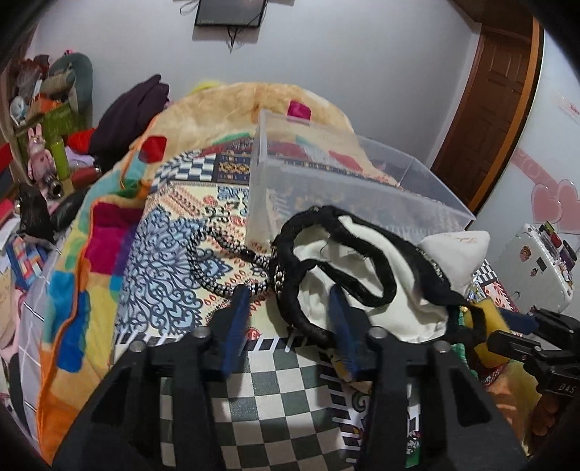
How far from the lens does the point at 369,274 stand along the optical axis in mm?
131

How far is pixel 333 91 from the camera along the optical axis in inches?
53.22

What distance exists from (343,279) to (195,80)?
1546 mm

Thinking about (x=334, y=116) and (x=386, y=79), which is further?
(x=386, y=79)

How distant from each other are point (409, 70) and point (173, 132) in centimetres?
181.3

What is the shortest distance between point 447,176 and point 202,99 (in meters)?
2.17

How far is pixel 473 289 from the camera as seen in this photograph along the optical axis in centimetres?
21.9

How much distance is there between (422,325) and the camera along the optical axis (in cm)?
11.3

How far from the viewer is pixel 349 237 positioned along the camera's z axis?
0.13 m

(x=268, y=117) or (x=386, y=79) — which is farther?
(x=386, y=79)

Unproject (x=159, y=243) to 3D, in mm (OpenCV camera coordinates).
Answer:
(-105, 7, 158)

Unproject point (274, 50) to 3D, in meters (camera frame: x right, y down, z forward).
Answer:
(-0.101, -1.172, 1.062)

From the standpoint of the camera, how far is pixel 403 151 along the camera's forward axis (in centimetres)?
185.1

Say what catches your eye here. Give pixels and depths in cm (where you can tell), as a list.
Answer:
- bed [163, 253]: 15.2 cm
- cream fabric pouch [347, 275]
- clear plastic bin [326, 180]

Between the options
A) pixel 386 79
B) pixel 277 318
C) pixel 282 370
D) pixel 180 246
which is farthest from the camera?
pixel 386 79

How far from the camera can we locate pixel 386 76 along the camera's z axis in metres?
1.28

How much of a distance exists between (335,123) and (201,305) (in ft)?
2.55

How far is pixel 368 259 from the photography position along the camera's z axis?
0.434 ft
